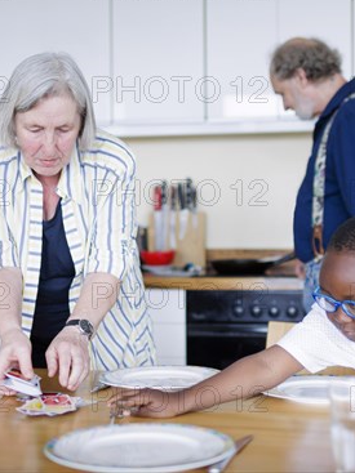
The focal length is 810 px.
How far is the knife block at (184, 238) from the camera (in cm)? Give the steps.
Edges: (147, 237), (207, 237)
True span: about 25.5 cm
Span in the image = 207 - 147 = 60 px
Depth = focal length * true span / span in the image = 810 * 25.5 / 60 = 344.2 cm
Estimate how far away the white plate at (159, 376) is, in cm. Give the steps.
Edges: (99, 378), (209, 378)
True span: about 21.3 cm
Span in the image = 209 - 99 = 110 px
Depth = focal length * true span / span in the image = 810 * 21.3 / 110 = 156.8 cm
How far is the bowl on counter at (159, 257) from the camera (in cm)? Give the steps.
Edges: (140, 258), (174, 257)
True span: about 13.8 cm
Span in the image = sqrt((174 - 140)^2 + (258 - 257)^2) = 34 px
Depth = focal length * true span / span in the image = 810 * 13.8 / 34 = 328.8 cm
